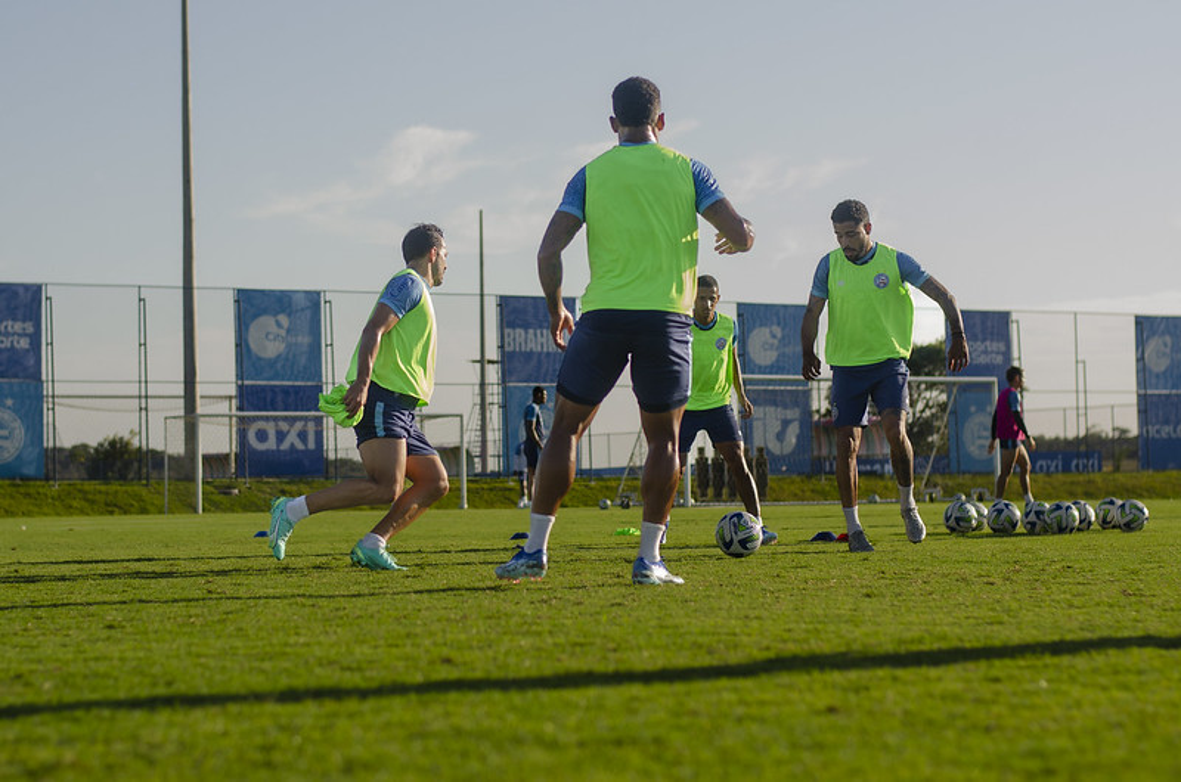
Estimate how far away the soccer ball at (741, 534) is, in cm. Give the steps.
Edge pixels: (714, 534), (762, 534)
Physical size ≈ 28.5 cm
Apparent size = 762 − 714 = 48 px
Focal length ≈ 1170 px
Distance = focal length × physical size / apparent size = 1170 × 28.5 / 48 = 694.7 cm
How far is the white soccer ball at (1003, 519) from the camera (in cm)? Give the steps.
Edge pixels: (1003, 499), (1003, 535)
Physical size ≈ 28.4 cm
Apparent size = 535 − 499 = 36 px
Distance = focal length × physical size / apparent size = 1170 × 28.4 / 36 = 923.0 cm
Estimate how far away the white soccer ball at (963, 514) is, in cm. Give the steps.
Edge pixels: (943, 517), (979, 517)
Physical size ≈ 29.6 cm
Apparent size = 979 − 943 = 36 px
Distance = focal length × physical size / apparent size = 1170 × 29.6 / 36 = 962.0 cm
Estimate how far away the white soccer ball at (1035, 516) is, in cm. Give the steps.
Edge pixels: (1035, 501), (1035, 535)
Physical size ≈ 27.7 cm
Apparent size = 535 − 501 = 34 px
Distance = focal length × physical size / apparent size = 1170 × 27.7 / 34 = 953.2 cm
